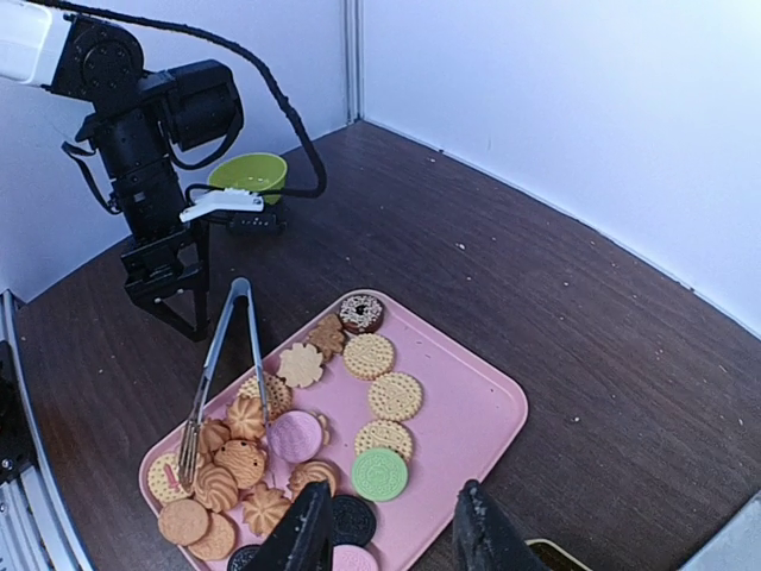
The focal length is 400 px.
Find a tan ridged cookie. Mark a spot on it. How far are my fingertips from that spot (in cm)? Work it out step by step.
Where the fingertips would meet: pixel (392, 498), depth ≈ 9.2 cm
Tan ridged cookie: pixel (369, 353), depth ≈ 37.3 cm
Ahead = object depth - fingertip depth = 37.3 - 9.2 = 28.1 cm
Right of the fingertips ≈ -1.8 cm
Down from the fingertips ≈ 1.2 cm
Distance = sqrt(ahead^2 + right^2 + down^2) = sqrt(28.1^2 + (-1.8)^2 + 1.2^2) = 28.2 cm
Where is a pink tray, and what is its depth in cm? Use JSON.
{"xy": [473, 411], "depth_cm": 34.3}
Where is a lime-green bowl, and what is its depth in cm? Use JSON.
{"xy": [257, 171], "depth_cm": 56.1}
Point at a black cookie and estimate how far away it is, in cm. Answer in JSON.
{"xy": [354, 522], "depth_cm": 26.4}
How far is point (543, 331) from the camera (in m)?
0.409
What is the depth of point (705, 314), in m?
0.422
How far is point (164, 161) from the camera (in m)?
0.286
